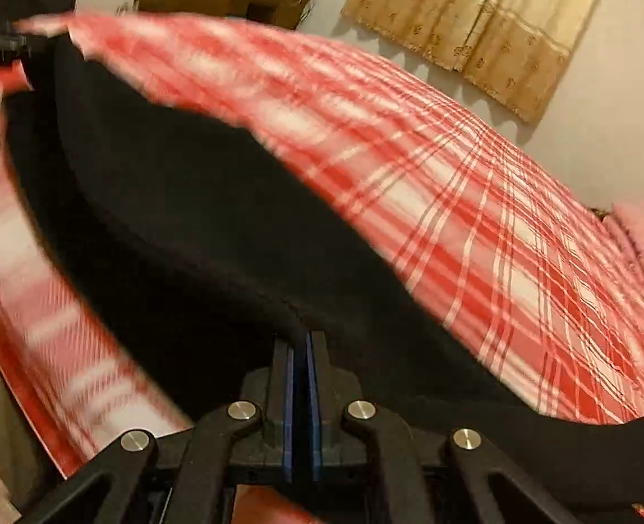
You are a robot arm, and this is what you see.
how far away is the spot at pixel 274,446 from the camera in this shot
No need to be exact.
69 mm.
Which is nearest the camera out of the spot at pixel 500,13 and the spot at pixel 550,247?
That's the spot at pixel 550,247.
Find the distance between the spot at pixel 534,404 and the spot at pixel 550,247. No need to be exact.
~360 mm
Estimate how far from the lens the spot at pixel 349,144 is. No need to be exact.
Roughly 391 mm from the viewpoint.
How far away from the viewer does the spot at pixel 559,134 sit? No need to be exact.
It's 1779 mm away.
